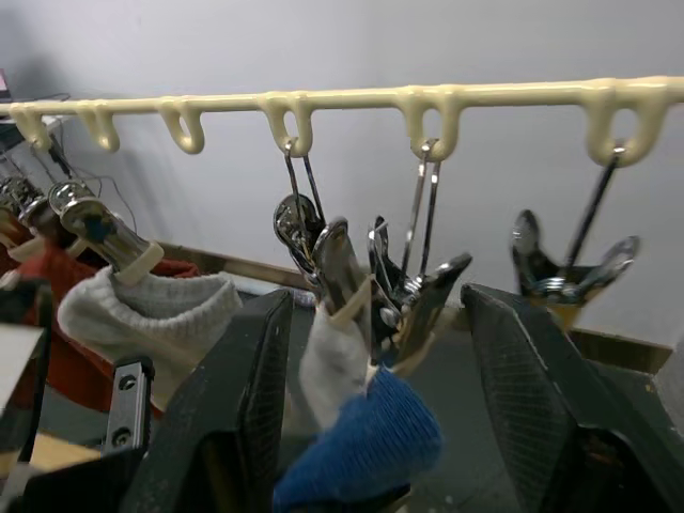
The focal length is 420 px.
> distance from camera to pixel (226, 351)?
7.5 centimetres or so.
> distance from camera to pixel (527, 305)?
8.3 centimetres or so.
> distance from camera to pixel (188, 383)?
7.0 centimetres or so.
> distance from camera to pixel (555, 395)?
6.4 centimetres or so.
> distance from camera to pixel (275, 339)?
8.1 centimetres or so.
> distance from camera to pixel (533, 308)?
8.1 centimetres or so.
